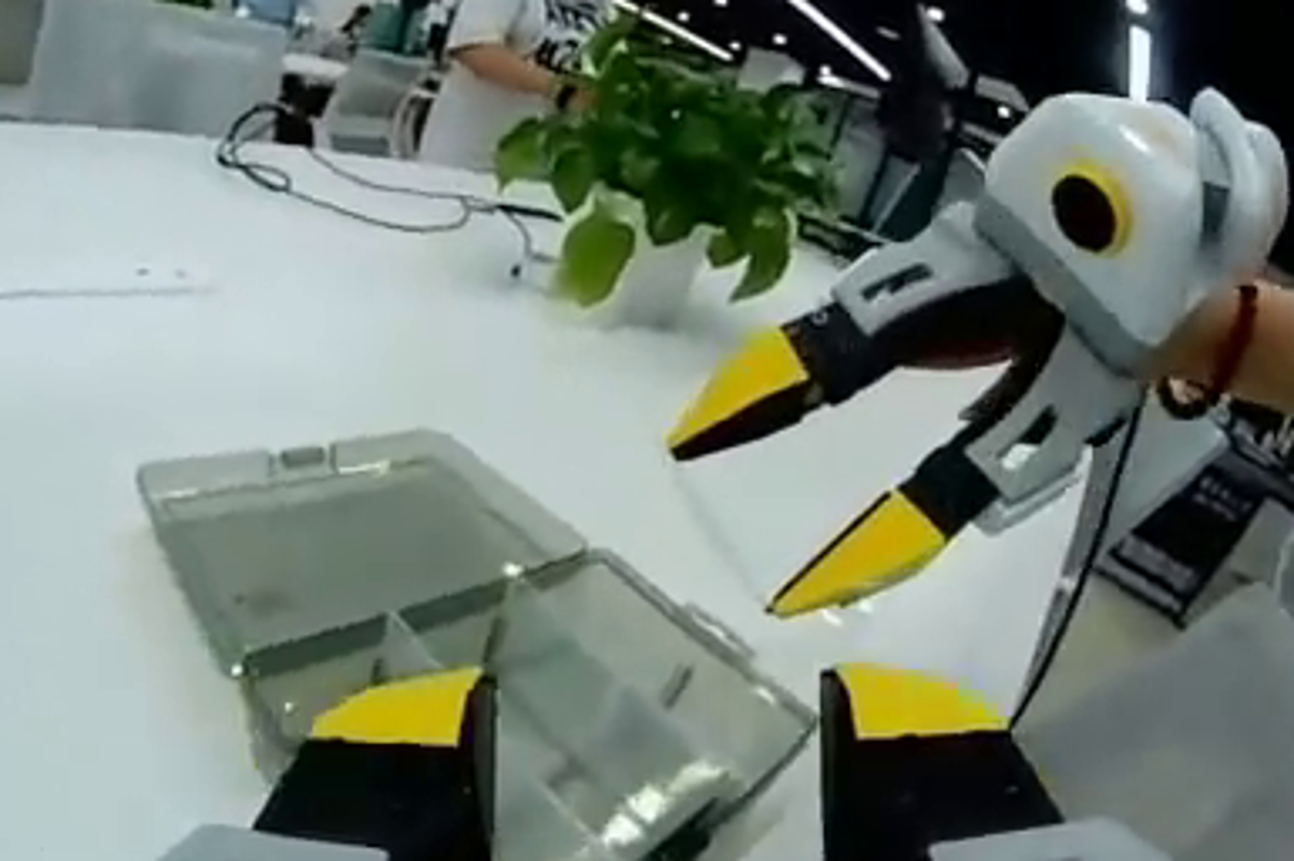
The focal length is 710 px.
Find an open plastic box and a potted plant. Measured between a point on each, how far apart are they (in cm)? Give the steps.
Open plastic box: at (452, 637), depth ≈ 23.7 cm
Potted plant: at (670, 166), depth ≈ 67.8 cm
Offset in the image plane ≈ 30.6 cm
Depth offset = 67.8 − 23.7 = 44.1 cm
Distance = √(offset in the image plane² + depth offset²) = √(30.6² + 44.1²) = 53.7 cm
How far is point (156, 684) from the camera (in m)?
0.180
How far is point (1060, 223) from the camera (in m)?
0.174
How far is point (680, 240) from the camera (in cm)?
73.2
